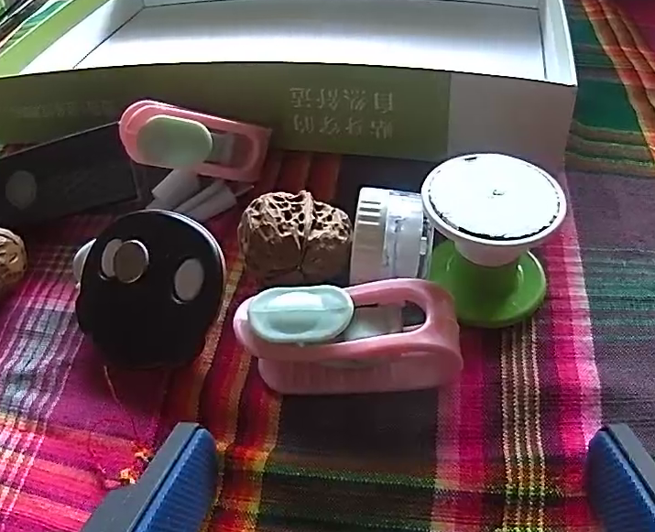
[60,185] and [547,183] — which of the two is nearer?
[547,183]

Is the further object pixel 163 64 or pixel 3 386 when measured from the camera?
pixel 163 64

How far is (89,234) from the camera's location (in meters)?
0.182

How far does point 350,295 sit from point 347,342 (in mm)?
12

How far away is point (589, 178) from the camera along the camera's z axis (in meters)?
0.174

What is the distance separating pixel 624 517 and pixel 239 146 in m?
0.145

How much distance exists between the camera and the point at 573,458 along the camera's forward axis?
0.112m

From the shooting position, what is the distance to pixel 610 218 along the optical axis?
161 millimetres

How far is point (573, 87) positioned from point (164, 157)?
0.399 feet

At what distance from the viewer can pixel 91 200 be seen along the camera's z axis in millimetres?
175

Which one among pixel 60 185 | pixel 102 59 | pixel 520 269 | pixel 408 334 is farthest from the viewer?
pixel 102 59

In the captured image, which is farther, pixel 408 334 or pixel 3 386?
pixel 3 386

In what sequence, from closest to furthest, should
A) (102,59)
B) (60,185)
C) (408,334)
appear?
1. (408,334)
2. (60,185)
3. (102,59)

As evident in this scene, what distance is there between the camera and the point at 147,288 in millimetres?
138

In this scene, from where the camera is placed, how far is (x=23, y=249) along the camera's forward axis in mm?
165

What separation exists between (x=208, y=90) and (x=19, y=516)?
5.63 inches

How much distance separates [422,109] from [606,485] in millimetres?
121

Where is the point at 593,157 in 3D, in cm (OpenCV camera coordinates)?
(9.3, -3.9, 18.1)

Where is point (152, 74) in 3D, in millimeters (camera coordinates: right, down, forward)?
(-62, -66, 183)

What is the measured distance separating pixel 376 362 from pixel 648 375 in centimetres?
7.0

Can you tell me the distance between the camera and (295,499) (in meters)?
0.115

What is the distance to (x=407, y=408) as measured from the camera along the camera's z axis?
4.98 inches

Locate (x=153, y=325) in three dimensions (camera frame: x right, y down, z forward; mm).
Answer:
(-44, 14, 136)
